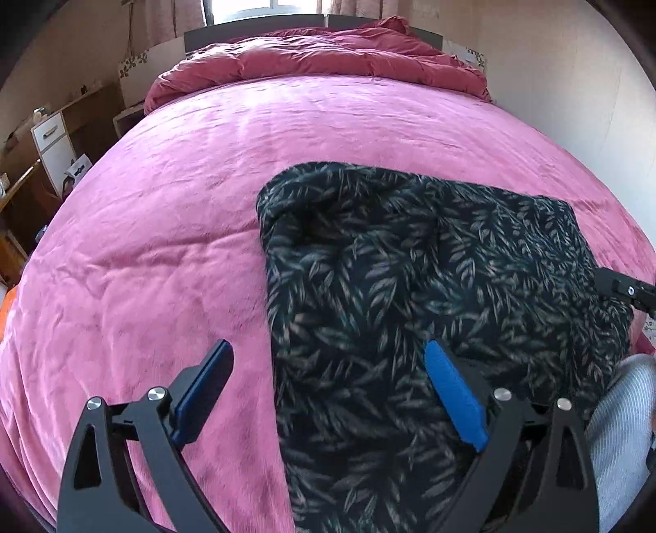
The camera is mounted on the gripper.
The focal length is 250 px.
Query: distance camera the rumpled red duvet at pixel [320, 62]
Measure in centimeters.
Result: 74.5
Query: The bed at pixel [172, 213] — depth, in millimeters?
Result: 203
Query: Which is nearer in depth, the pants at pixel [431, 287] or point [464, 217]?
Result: pants at pixel [431, 287]
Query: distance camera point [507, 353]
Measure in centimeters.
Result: 10.4
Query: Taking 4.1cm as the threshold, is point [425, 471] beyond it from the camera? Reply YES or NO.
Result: YES
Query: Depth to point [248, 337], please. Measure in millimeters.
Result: 145
